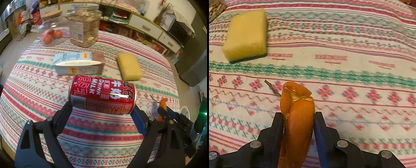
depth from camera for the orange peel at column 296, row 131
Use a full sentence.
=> The camera sees the orange peel at column 296, row 131 at a depth of 10.1cm.
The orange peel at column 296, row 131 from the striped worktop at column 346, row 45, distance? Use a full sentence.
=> As the crow flies, the orange peel at column 296, row 131 to the striped worktop at column 346, row 45 is 14.1cm.
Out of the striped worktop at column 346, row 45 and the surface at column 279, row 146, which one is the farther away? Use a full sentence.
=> Comparing how far the striped worktop at column 346, row 45 and the surface at column 279, row 146 are from the camera, the farther is the striped worktop at column 346, row 45.
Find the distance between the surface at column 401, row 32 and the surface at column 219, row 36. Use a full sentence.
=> The straight-line distance between the surface at column 401, row 32 and the surface at column 219, row 36 is 32.8cm.
